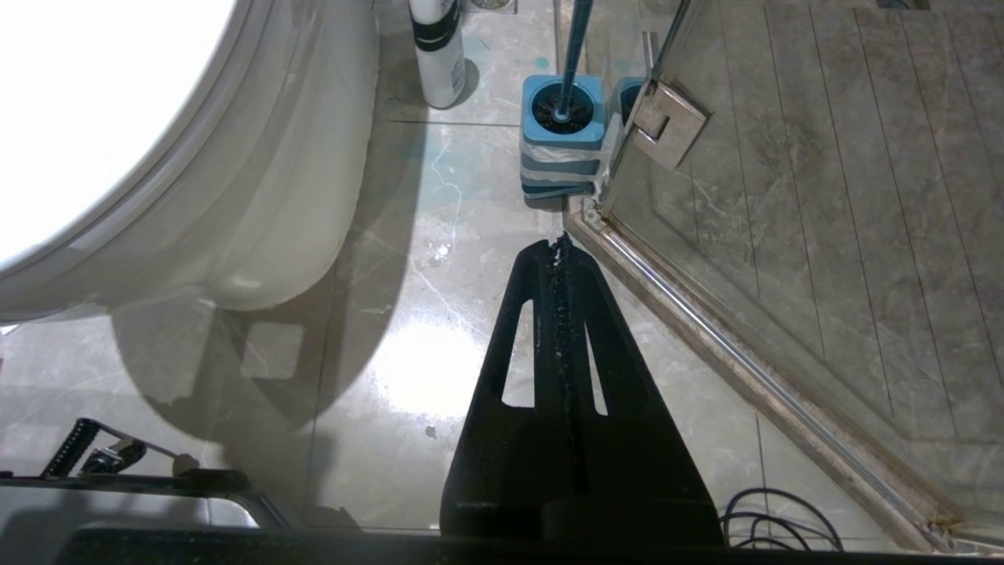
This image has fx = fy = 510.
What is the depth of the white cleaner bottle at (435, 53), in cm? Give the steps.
Real size ≈ 6.9 cm
Opposite edges: (416, 55), (463, 51)
Apparent size = √((463 − 416)² + (55 − 51)²) = 47 px
Depth = focal length × real size / apparent size = 510 × 6.9 / 47 = 74.9 cm
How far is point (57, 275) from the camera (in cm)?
27.6
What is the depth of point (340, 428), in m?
0.644
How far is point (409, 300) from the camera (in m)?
0.703
